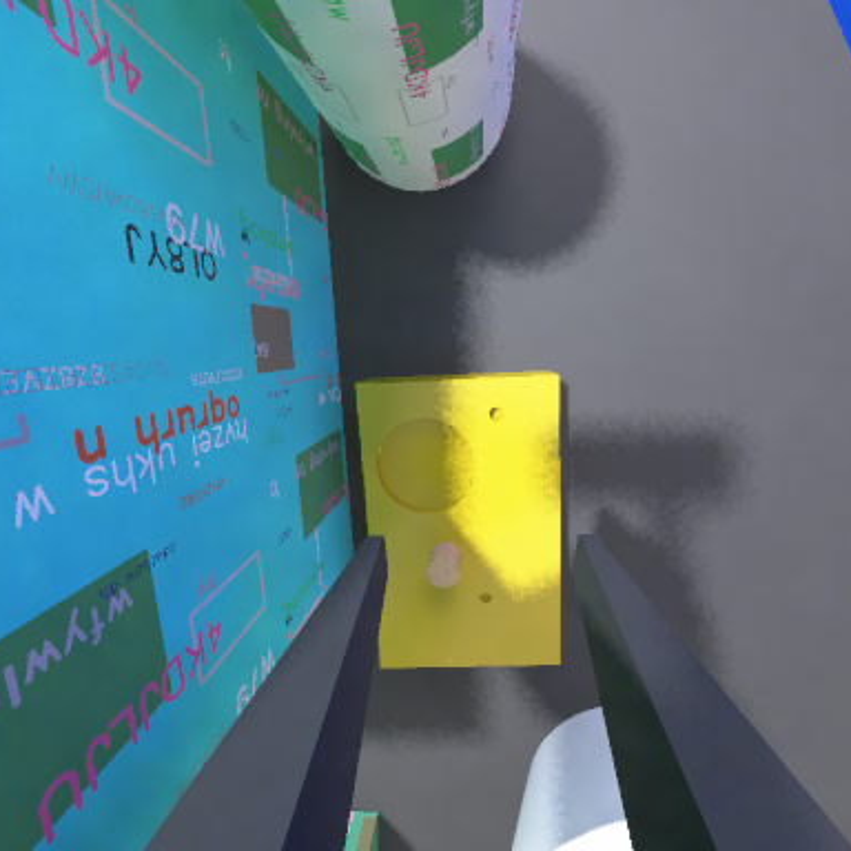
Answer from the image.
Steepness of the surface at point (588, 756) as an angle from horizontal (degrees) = 73 deg
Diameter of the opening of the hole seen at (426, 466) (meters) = 0.04 m
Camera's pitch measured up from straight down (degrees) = 13 deg
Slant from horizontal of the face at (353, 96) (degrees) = 90 deg
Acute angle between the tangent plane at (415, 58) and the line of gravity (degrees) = 0 deg
